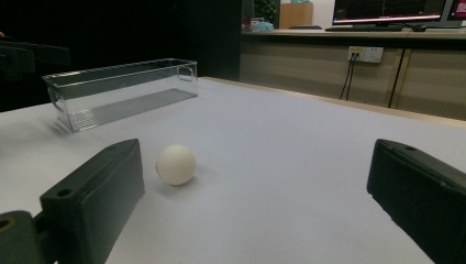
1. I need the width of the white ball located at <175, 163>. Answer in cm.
3.7 centimeters.
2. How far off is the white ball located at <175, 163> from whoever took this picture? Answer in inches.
8.8 inches.
